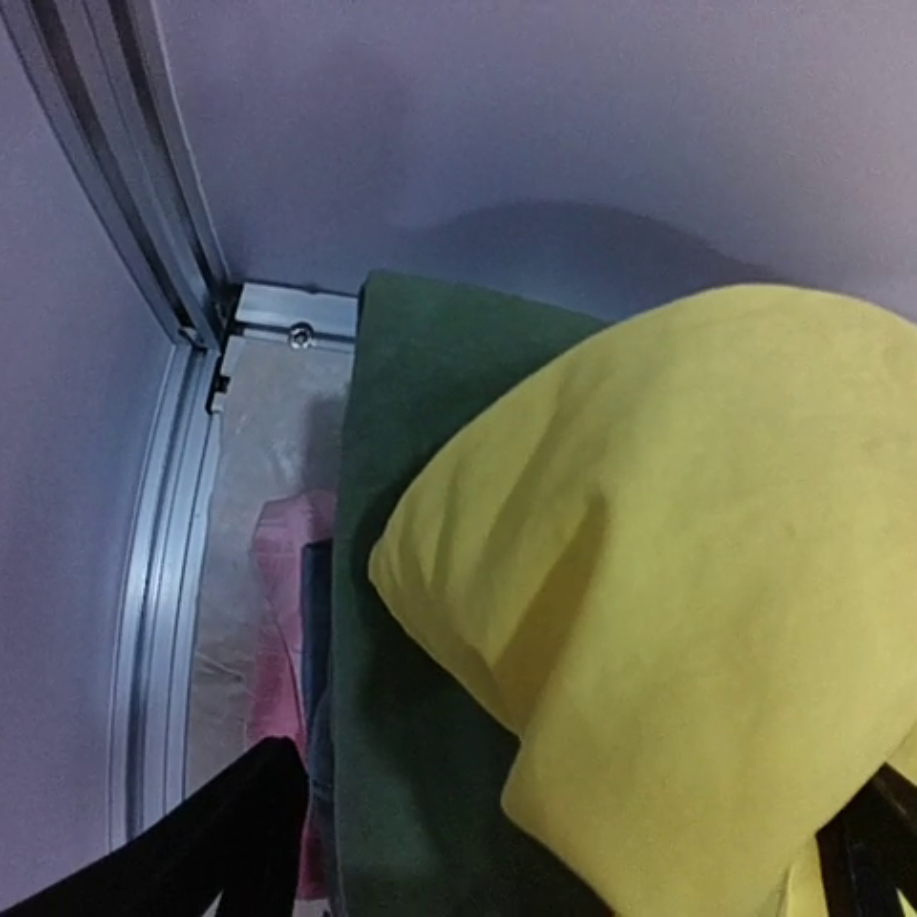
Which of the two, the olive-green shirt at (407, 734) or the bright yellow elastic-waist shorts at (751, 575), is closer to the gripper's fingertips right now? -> bright yellow elastic-waist shorts
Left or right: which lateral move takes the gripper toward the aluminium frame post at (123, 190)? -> left
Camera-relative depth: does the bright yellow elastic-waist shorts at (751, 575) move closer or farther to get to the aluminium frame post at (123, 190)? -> farther
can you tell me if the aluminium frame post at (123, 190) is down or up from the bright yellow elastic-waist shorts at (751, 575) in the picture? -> up
